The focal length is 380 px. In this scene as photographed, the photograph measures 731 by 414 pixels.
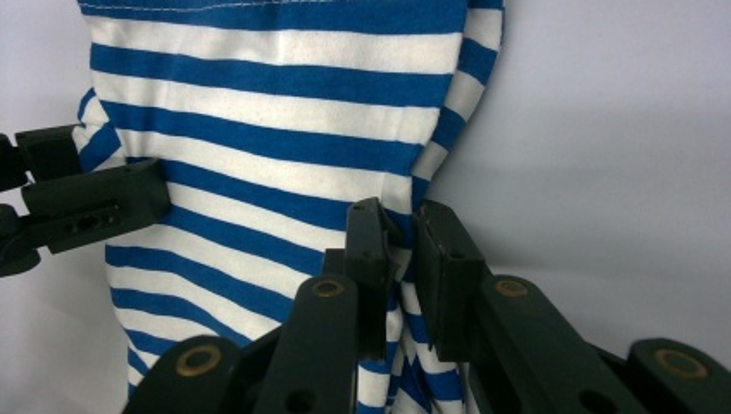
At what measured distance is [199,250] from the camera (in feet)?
0.426

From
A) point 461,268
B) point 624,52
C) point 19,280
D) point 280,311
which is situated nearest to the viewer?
point 461,268

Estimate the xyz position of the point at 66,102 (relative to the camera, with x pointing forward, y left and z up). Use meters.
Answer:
(0.194, 0.156, 0.054)

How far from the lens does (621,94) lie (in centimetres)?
9.2

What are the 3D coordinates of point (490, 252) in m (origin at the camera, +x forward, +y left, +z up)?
(0.108, -0.036, -0.013)

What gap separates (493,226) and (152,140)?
119 mm

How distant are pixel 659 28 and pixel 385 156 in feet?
0.232

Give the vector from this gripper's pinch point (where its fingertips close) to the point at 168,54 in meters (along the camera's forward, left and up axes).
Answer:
(0.012, 0.074, 0.057)

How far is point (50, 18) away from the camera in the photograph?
193 millimetres

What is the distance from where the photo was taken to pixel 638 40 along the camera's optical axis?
0.089 m

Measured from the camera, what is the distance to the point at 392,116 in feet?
0.292

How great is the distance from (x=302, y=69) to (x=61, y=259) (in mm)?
207

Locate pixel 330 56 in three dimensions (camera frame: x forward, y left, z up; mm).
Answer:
(89, 8, 36)

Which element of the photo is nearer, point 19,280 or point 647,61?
point 647,61

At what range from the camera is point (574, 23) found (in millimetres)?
94

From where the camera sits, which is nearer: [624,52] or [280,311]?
[624,52]

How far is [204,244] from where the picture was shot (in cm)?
12.8

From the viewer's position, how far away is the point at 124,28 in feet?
0.406

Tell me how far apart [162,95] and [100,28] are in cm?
3.0

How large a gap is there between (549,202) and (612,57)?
39mm

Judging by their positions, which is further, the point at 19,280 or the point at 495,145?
the point at 19,280

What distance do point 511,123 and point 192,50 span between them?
92 millimetres

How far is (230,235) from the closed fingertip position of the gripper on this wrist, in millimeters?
52

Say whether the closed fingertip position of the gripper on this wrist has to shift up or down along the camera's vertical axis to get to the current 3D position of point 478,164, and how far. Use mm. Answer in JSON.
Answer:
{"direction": "up", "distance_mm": 18}

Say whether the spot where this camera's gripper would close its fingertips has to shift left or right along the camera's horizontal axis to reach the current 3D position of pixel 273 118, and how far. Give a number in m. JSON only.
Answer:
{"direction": "left", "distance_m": 0.033}

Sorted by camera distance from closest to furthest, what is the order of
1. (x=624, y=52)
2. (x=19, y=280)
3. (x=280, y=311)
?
(x=624, y=52) → (x=280, y=311) → (x=19, y=280)

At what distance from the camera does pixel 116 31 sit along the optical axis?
12.4 cm
